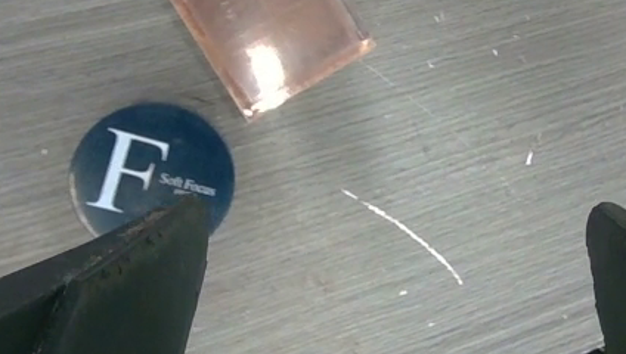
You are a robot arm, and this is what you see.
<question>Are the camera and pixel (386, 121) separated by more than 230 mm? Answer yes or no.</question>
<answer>Yes</answer>
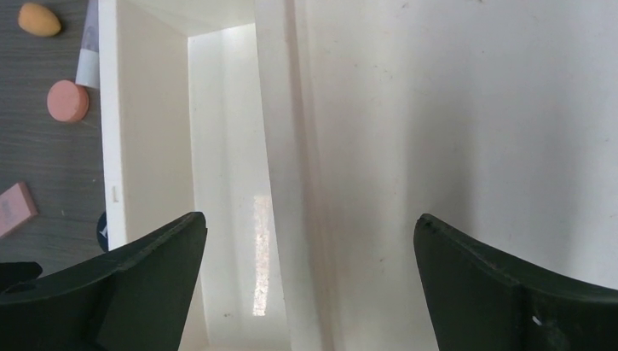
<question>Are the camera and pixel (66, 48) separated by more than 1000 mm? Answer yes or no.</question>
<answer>No</answer>
